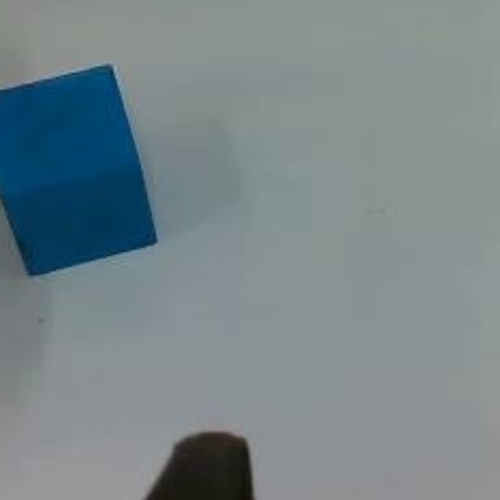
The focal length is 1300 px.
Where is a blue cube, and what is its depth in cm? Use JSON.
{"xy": [69, 167], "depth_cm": 44.3}
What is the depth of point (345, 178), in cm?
49.8
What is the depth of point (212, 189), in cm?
49.7
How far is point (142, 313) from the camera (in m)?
0.462
